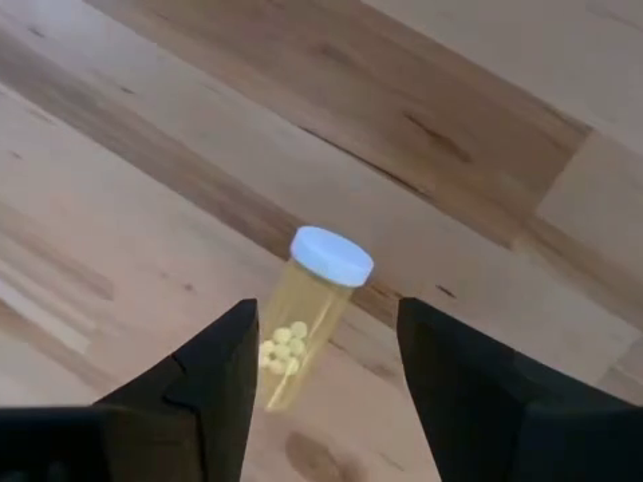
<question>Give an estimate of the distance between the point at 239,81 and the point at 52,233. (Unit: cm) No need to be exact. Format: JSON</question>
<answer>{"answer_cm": 10}</answer>
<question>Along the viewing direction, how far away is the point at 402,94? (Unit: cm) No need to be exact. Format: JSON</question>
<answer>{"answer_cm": 14}</answer>
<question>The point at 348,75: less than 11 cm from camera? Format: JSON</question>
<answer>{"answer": false}</answer>
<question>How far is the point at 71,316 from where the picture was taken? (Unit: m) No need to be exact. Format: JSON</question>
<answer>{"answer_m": 0.18}</answer>
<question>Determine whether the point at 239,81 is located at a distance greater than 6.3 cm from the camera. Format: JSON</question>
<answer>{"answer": true}</answer>
